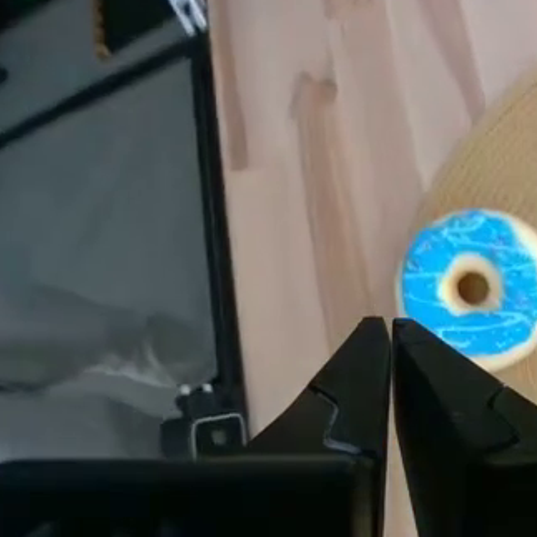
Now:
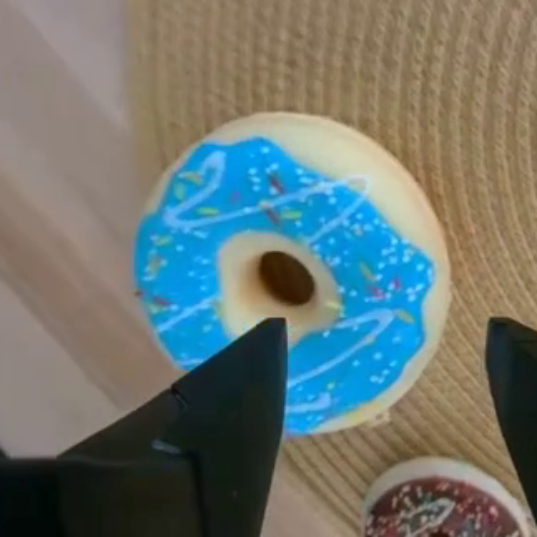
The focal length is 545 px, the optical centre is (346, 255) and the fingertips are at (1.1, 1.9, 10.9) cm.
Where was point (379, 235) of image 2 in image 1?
[534, 281]
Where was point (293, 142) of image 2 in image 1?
[516, 228]
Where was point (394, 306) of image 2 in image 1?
[525, 314]
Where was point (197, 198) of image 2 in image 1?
[462, 229]
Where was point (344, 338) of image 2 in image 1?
[494, 319]
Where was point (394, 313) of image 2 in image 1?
[523, 318]
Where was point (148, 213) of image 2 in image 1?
[434, 226]
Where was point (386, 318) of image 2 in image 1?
[518, 318]
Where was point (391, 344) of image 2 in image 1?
[514, 331]
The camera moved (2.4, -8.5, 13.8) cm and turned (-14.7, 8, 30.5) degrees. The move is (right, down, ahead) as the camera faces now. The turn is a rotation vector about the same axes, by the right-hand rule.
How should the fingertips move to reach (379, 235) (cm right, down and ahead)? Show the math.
In image 1: (534, 281)
Lens distortion: small
Without the rotation = (534, 281) rotated by (14.7, -8, -30.5) degrees = (412, 66)
Parallax in y = 66 - 235 = -169 px
Pixels from centre = 66 - 255 = -189 px
Depth = (focal length * move down - pixels from centre * move ahead) / parallax = (545 * (-8.5) - (-189) * 13.8) / (-169) = (-4632.5 - (-2608.2)) / (-169) = -2024.3 / (-169) = 12.0 cm
Right of the camera = (x - centre x) * depth / focal length = (379 - 346) * 12.0 / 545 = 0.7 cm
Down from the camera = (y - centre y) * depth / focal length = (235 - 255) * 12.0 / 545 = -0.4 cm
Offset = (right, down, depth) - fingertips = (0.7, -0.4, 12.0) - (1.1, 1.9, 10.9) = (-0.4, -2.3, 1.1) cm
Would closing now pinch that exact spot? no
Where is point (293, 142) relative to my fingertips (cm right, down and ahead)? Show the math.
In image 1: (516, 228)
Lens distortion: small
Without the rotation = (516, 228) rotated by (14.7, -8, -30.5) degrees = (371, 25)
Parallax in y = 25 - 142 = -117 px
Pixels from centre = 25 - 255 = -230 px
Depth = (focal length * move down - pixels from centre * move ahead) / parallax = (545 * (-8.5) - (-230) * 13.8) / (-117) = (-4632.5 - (-3174)) / (-117) = -1458.5 / (-117) = 12.5 cm
Right of the camera = (x - centre x) * depth / focal length = (293 - 346) * 12.5 / 545 = -1.2 cm
Down from the camera = (y - centre y) * depth / focal length = (142 - 255) * 12.5 / 545 = -2.6 cm
Offset = (right, down, depth) - fingertips = (-1.2, -2.6, 12.5) - (1.1, 1.9, 10.9) = (-2.3, -4.5, 1.6) cm
Would closing now pinch that exact spot? no
